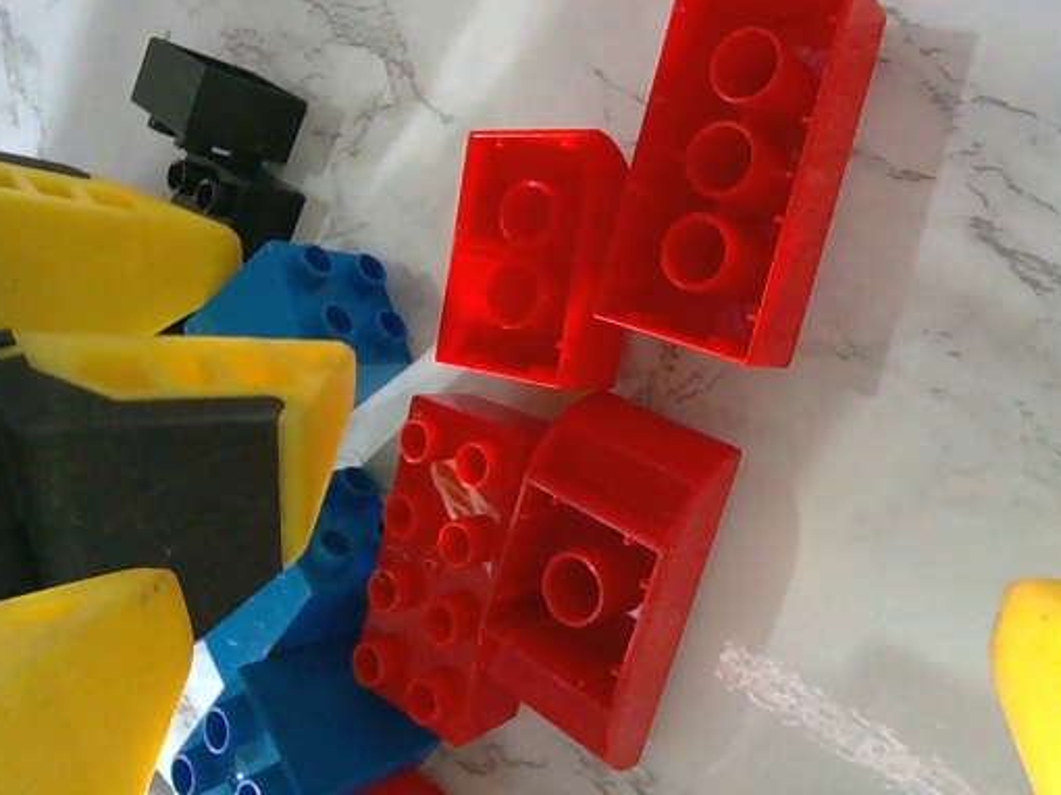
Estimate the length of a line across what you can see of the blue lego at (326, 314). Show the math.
Physical span: about 4.2 cm
Opposite edges: (235, 276), (406, 347)
Apparent span = sqrt((406 - 235)^2 + (347 - 276)^2) = 185 px
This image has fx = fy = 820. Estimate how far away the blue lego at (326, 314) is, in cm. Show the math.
Depth = focal length * physical span / apparent span = 820 * 4.2 / 185 = 18.6 cm
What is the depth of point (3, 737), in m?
0.066
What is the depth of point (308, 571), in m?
0.171
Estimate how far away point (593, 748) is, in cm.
14.2
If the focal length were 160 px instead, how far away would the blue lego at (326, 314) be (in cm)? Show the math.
Depth = focal length * physical span / apparent span = 160 * 4.2 / 185 = 3.6 cm
